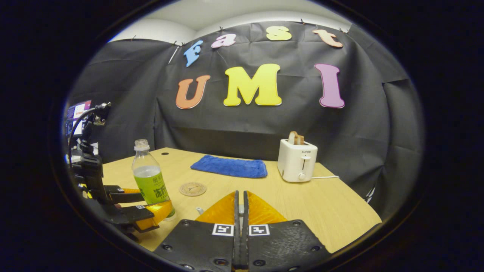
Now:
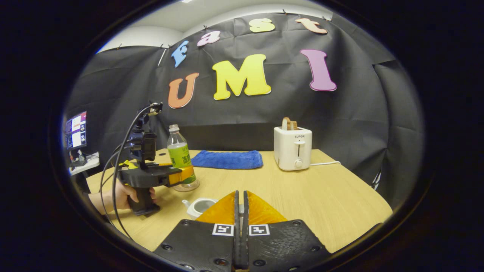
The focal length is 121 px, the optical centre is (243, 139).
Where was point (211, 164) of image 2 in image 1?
[217, 169]
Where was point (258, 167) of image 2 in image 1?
[263, 177]
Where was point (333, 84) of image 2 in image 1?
[342, 101]
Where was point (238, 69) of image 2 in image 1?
[251, 77]
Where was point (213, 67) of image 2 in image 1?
[226, 72]
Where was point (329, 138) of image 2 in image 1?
[330, 153]
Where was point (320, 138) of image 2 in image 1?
[322, 152]
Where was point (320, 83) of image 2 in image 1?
[330, 99]
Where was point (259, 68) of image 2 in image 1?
[272, 78]
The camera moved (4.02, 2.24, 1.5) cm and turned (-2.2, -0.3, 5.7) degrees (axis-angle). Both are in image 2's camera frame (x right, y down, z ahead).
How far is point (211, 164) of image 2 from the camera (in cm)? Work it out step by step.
Match in image 1: (217, 169)
Lens distortion: too large to triangulate
Estimated depth: about 50.3 cm
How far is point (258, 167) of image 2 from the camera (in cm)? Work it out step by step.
Match in image 1: (263, 177)
Lens distortion: too large to triangulate
Estimated depth: about 47.4 cm
